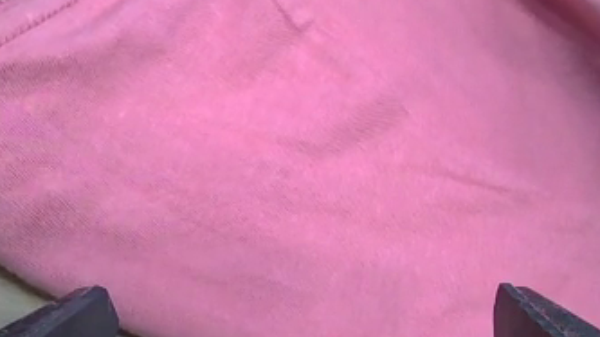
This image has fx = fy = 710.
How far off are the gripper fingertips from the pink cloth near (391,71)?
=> About 11.6 cm.
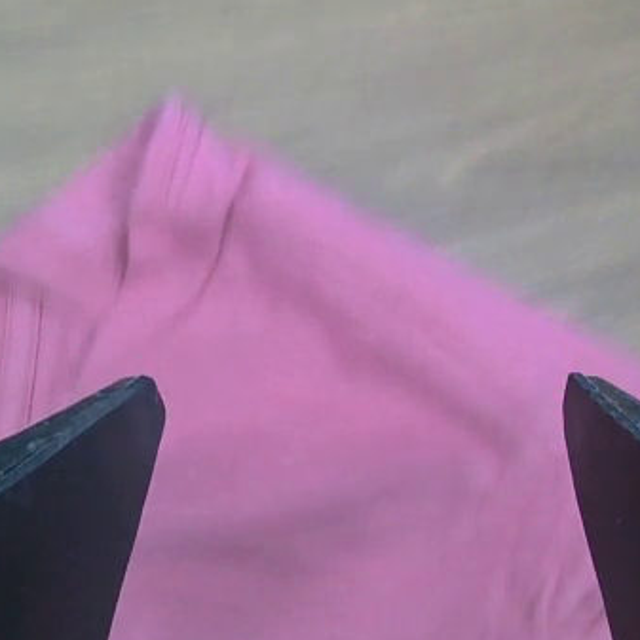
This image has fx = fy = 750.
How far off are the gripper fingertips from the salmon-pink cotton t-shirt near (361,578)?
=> About 14.7 cm.
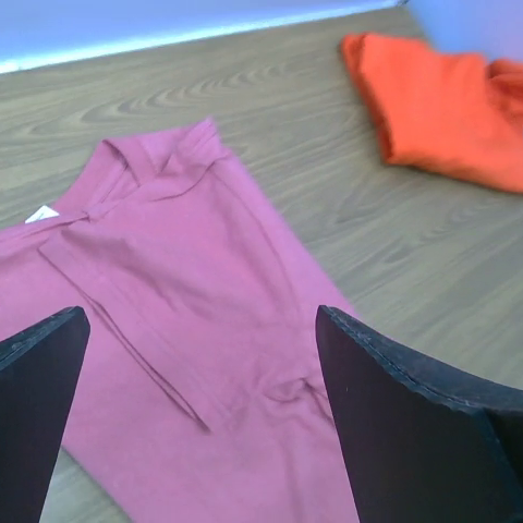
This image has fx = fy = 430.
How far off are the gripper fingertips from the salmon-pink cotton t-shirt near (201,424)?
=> About 20.1 cm.
